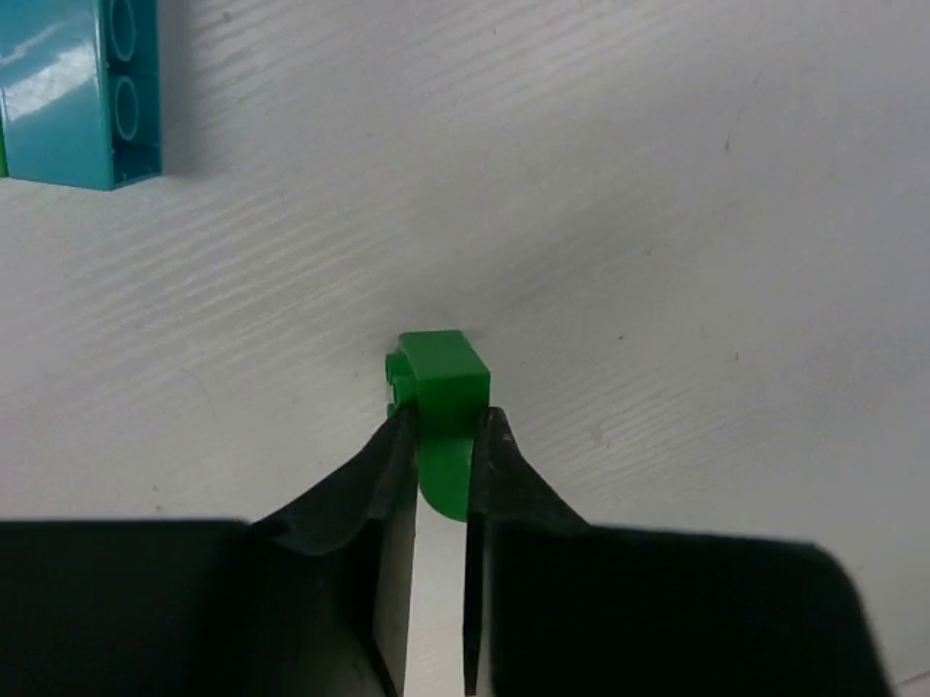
What distance lies between the small dark green lego and the tips of the gripper?
0.015 metres

Does the TCP fall short of the teal brick after 0.047 metres along its heading? Return a boolean.
False

Q: lateral offset of the teal brick from the end effector's fingertips.
0.066 metres left

